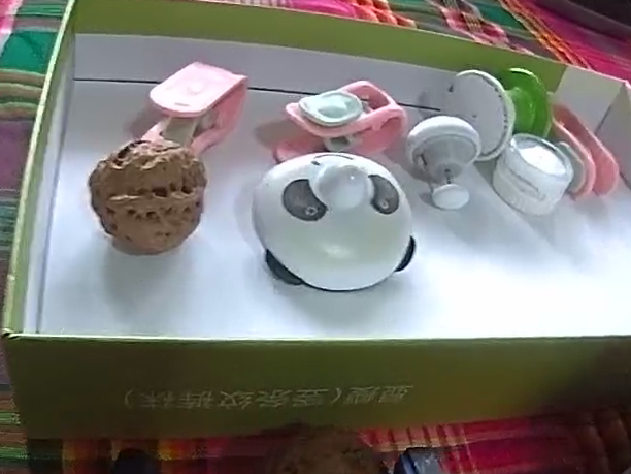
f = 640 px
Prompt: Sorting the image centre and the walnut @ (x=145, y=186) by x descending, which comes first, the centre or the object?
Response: the centre

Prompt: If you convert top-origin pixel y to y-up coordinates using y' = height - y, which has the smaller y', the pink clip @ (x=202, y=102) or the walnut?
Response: the walnut

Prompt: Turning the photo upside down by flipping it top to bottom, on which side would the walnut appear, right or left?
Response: left

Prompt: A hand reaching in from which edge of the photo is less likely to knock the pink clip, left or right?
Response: right

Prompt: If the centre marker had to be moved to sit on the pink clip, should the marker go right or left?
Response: left

